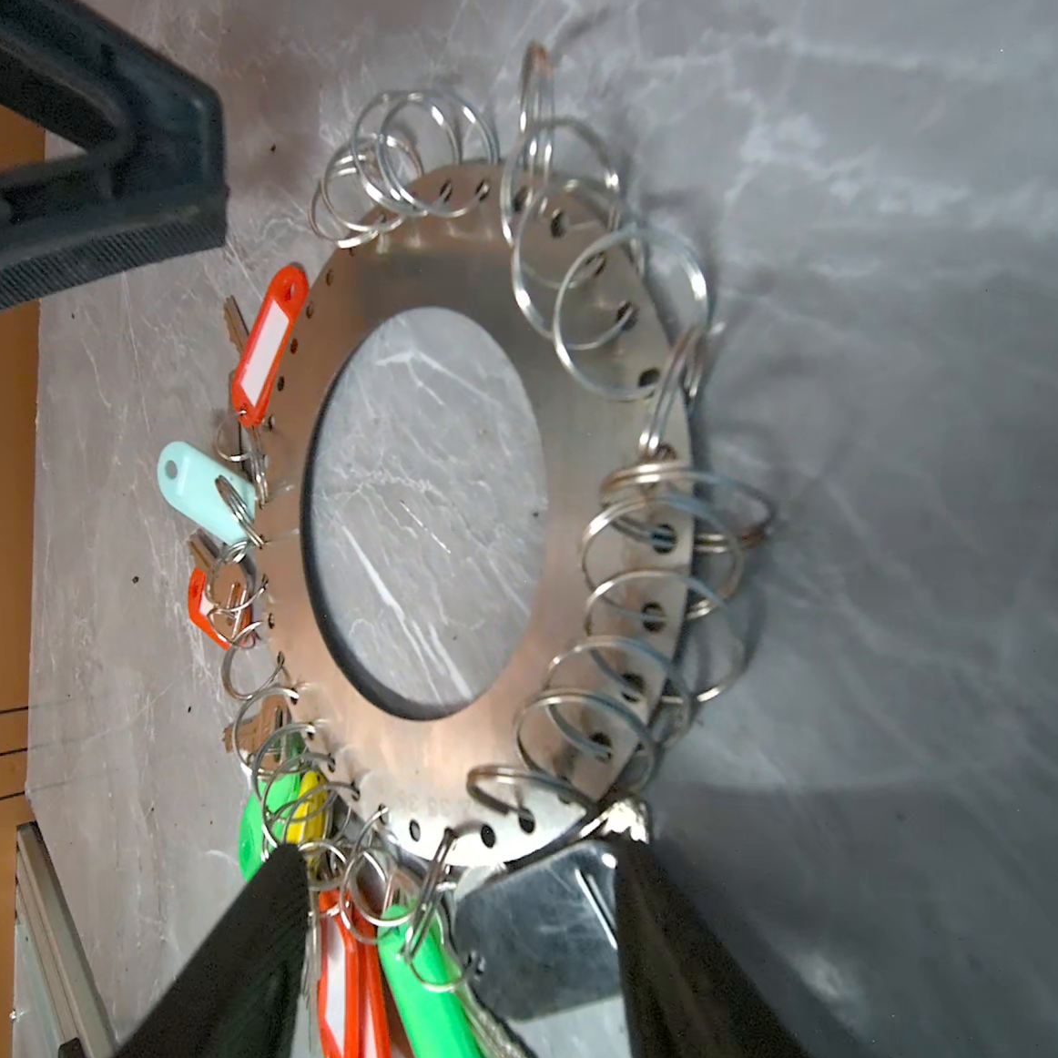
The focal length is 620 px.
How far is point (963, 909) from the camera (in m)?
0.07
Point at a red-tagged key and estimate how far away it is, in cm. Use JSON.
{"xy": [258, 369], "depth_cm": 18.6}
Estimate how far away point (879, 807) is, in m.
0.08
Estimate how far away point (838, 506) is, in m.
0.08
